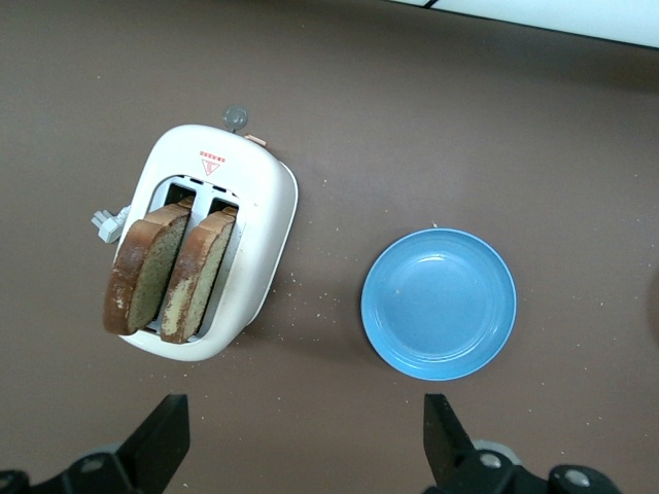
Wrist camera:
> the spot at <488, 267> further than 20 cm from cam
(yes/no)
yes
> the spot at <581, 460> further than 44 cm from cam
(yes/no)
yes
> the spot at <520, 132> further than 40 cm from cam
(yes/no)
yes
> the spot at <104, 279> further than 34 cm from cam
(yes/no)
yes
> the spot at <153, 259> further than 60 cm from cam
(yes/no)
no
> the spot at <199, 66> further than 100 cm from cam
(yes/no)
no
